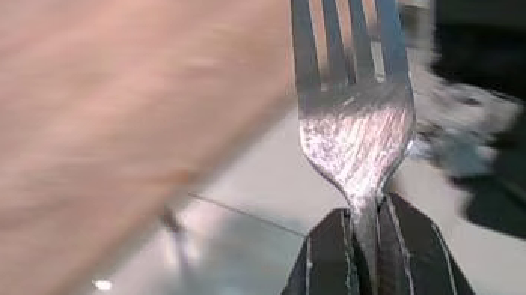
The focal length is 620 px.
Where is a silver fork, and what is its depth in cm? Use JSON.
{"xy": [354, 112], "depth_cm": 12.3}
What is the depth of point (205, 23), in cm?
46.8
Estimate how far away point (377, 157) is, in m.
0.115
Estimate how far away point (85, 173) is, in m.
0.315
